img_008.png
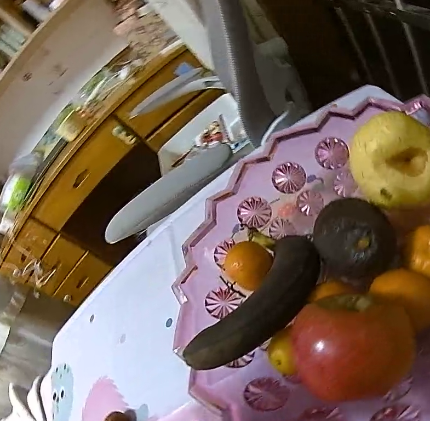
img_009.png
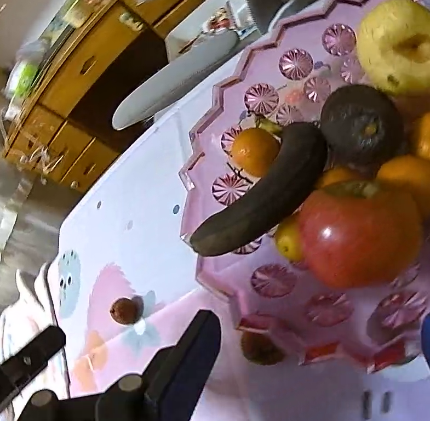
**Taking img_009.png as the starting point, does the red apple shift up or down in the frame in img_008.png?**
Down

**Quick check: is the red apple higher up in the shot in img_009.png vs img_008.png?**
Yes

